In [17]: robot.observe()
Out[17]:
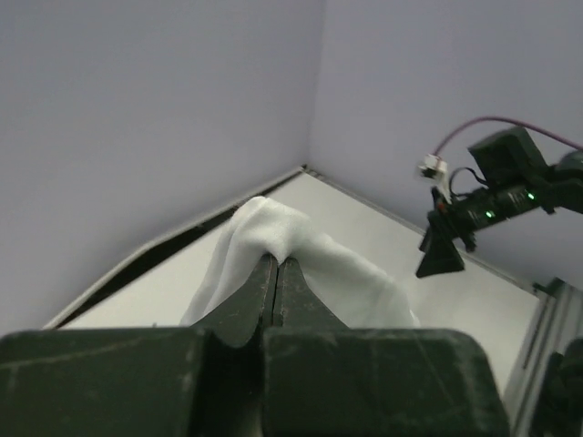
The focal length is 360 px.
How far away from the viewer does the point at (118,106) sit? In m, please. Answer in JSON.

{"result_m": 0.590}

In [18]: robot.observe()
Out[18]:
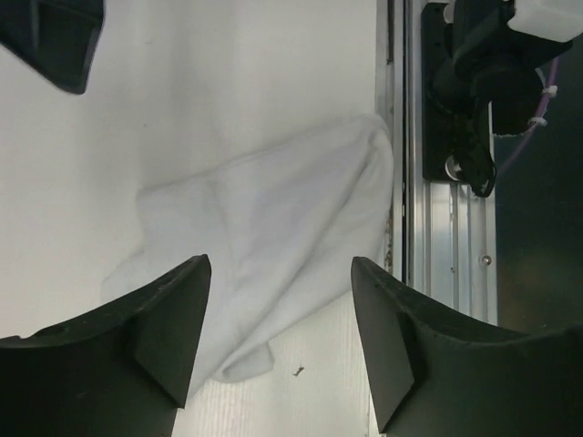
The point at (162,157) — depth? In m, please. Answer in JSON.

{"result_m": 0.357}

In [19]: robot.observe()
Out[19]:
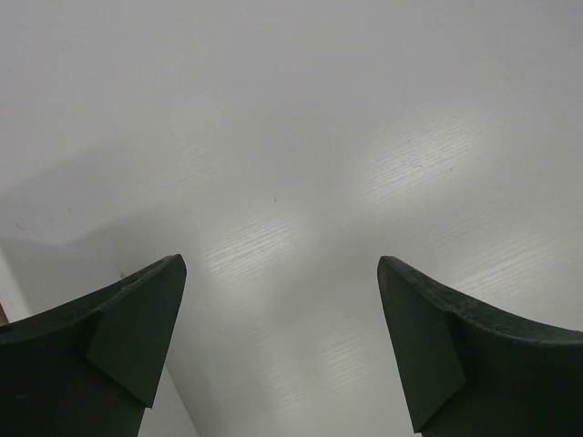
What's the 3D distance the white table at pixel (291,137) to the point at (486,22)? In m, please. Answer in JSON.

{"result_m": 0.226}

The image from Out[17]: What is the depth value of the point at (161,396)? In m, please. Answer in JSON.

{"result_m": 0.031}

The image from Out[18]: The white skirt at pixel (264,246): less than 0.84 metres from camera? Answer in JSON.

{"result": true}

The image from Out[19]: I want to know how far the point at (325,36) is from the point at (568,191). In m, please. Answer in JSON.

{"result_m": 0.279}

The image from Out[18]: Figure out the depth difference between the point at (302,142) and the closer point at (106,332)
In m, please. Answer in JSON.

{"result_m": 0.292}

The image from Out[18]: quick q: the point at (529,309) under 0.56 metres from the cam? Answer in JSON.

{"result": true}

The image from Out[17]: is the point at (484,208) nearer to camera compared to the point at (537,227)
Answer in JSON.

{"result": true}

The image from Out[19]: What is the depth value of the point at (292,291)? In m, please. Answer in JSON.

{"result_m": 0.340}

